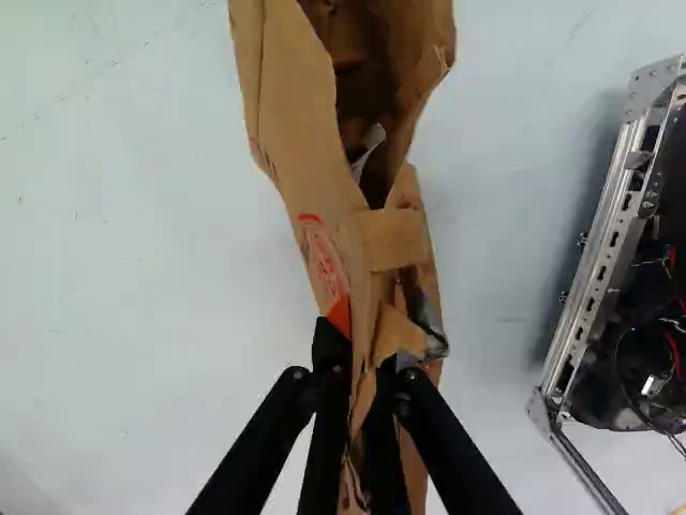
- Kindly provide the distance between the spot at column 465, row 473 and the spot at column 353, row 335. [centimeters] Roughly is fine.
- approx. 7 centimetres
- Kindly provide the distance between the spot at column 501, row 143 and the spot at column 534, row 397. [centimeters] Roughly is fine.
- approx. 44 centimetres
- Kindly provide the distance between the spot at column 287, row 362 and the spot at column 481, row 356. [centimeters] Roughly is fine.
- approx. 38 centimetres
